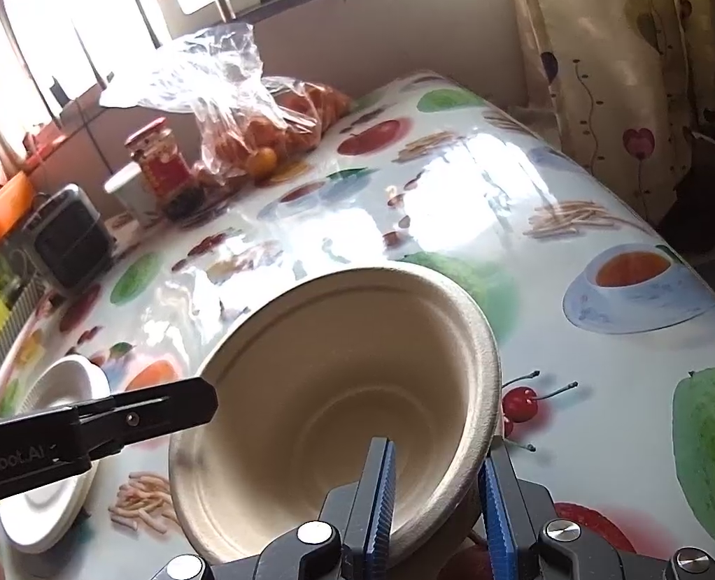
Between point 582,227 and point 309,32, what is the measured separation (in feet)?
2.023

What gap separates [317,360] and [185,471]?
7.8 cm

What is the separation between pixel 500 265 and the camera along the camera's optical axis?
258mm

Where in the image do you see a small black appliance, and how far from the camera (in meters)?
(73, 241), 0.515 meters

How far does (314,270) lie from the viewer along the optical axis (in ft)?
1.099

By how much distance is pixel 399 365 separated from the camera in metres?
0.179

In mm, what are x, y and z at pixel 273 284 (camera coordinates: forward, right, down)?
(343, -68, -5)

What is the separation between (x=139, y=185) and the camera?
0.559m

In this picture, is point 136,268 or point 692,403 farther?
point 136,268

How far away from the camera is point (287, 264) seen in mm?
356

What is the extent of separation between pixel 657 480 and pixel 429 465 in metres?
0.096

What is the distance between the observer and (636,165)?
44.6 cm

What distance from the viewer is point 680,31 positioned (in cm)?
38.3

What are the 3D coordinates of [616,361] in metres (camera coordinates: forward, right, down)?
(0.177, 0.123, 0.032)

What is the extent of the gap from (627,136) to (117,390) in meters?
0.618

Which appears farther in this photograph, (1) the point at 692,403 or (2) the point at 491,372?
(1) the point at 692,403

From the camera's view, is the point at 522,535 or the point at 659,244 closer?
the point at 522,535

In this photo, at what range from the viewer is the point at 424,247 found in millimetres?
303
